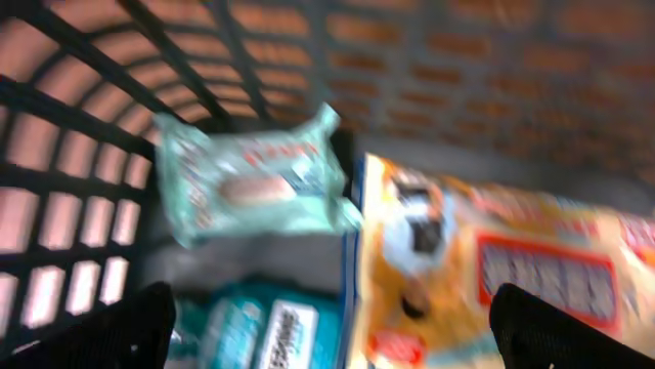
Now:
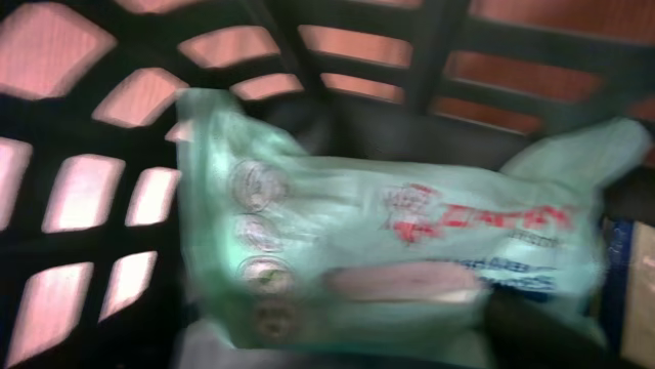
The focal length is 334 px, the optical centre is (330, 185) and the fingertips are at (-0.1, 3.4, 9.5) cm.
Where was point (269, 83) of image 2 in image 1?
[193, 113]
